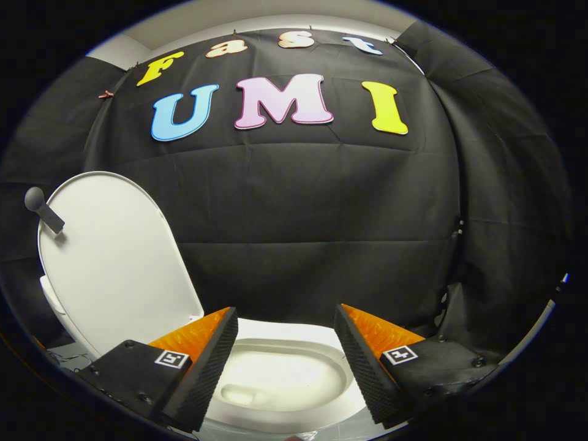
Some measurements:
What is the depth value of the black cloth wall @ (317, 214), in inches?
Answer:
26.1
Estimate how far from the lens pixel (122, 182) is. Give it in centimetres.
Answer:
32.8
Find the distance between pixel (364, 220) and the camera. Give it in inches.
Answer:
26.2
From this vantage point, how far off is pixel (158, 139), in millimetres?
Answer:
637
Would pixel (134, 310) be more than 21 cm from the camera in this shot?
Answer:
yes
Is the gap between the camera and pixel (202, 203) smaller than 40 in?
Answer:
yes
